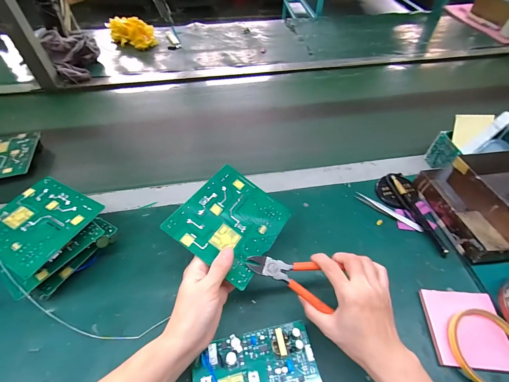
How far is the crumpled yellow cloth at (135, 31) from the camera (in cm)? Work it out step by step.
Endpoints: (106, 26), (155, 36)
Actual size ≈ 17.0 cm
Size in the image = √((155 − 106)² + (36 − 26)²) = 50 px
Focal length ≈ 260 px
Distance = focal length × actual size / size in the image = 260 × 17.0 / 50 = 88.4 cm
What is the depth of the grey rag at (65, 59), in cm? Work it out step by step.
Endpoints: (43, 48), (99, 48)
Actual size ≈ 16.0 cm
Size in the image = 99 − 43 = 56 px
Distance = focal length × actual size / size in the image = 260 × 16.0 / 56 = 74.3 cm
